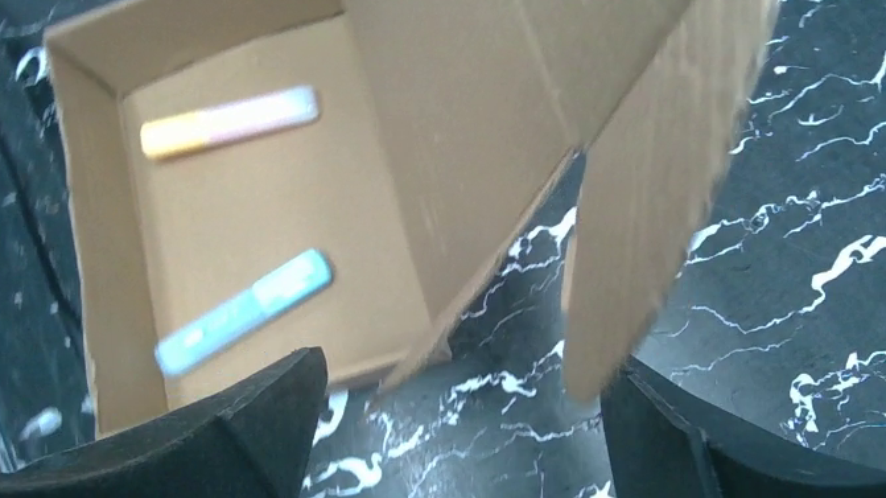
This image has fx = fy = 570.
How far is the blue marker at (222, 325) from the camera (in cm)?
35.2
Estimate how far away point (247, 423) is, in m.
0.102
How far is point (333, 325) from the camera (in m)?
0.353
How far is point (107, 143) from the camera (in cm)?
37.9
